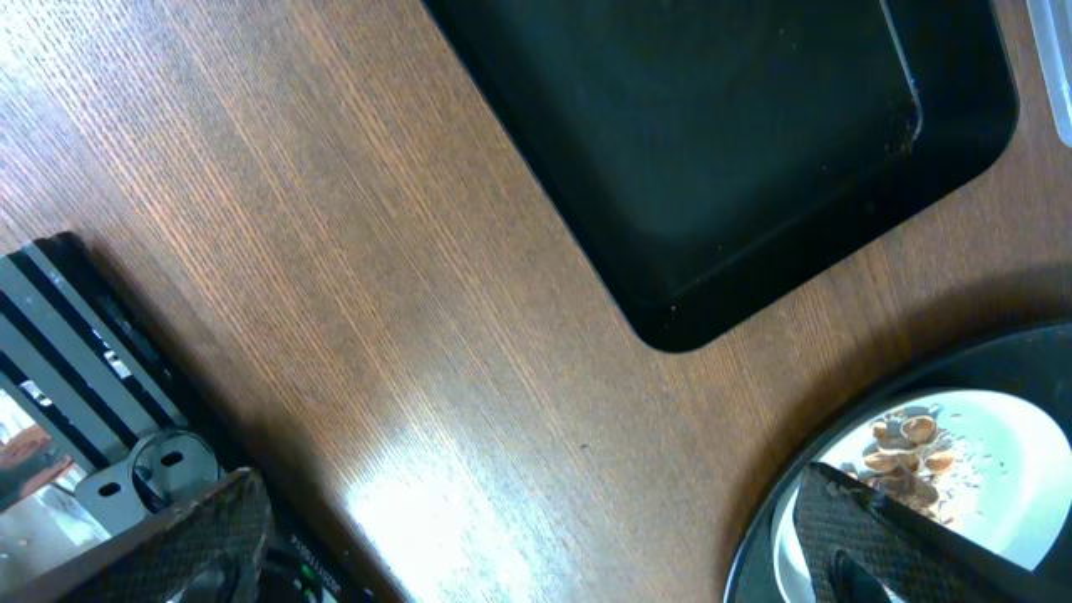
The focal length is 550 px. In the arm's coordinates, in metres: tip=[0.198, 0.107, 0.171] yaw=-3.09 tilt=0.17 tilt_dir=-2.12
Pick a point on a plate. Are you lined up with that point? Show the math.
Plate: at (1010, 474)
Going straight down, the gripper lands at: (500, 256)
Offset right in the picture ≈ 0.316 m
Offset up in the picture ≈ -0.138 m
Picture right, in the arm's axes = (cos(yaw), sin(yaw)) = (cos(-3.09), sin(-3.09)) = (-0.999, -0.052)
Picture up, in the arm's axes = (-sin(yaw), cos(yaw)) = (0.052, -0.999)
Move = offset right · picture right + offset up · picture up = 0.316 · (-0.999, -0.052) + (-0.138) · (0.052, -0.999) = (-0.323, 0.121) m
Goal = tip + move = (0.198, 0.107) + (-0.323, 0.121) = (-0.125, 0.228) m
Length of the move = √((-0.323)² + 0.121²) = 0.345 m
Lined up (within 0.02 m)? 0.345 ≥ 0.02, so no
